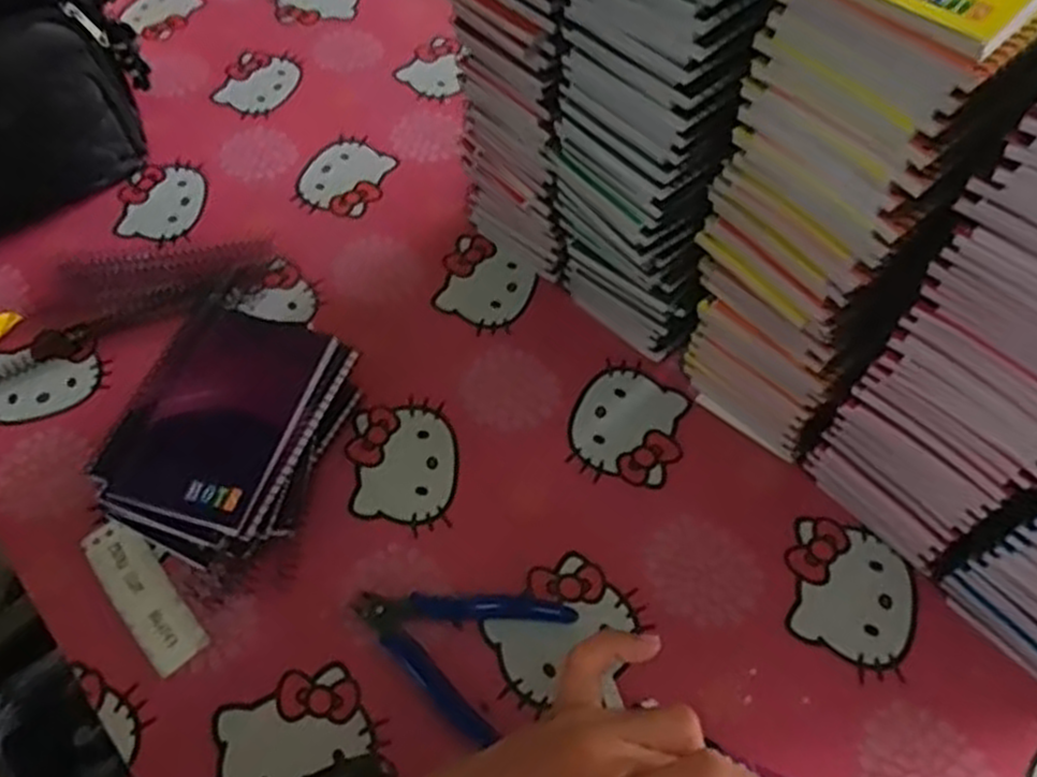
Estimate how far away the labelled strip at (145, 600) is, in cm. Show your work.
Edge pixels: (102, 524), (185, 663)
True size ~ 9.5 cm
Apparent size = sqrt((185 - 102)**2 + (663 - 524)**2) = 162 px
Focal length ~ 820 px
Depth = focal length * true size / apparent size = 820 * 9.5 / 162 = 48.1 cm
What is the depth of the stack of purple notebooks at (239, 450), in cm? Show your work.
Edge pixels: (293, 322), (173, 554)
True size ~ 15.9 cm
Apparent size = sqrt((293 - 173)**2 + (554 - 322)**2) = 261 px
Depth = focal length * true size / apparent size = 820 * 15.9 / 261 = 50.0 cm
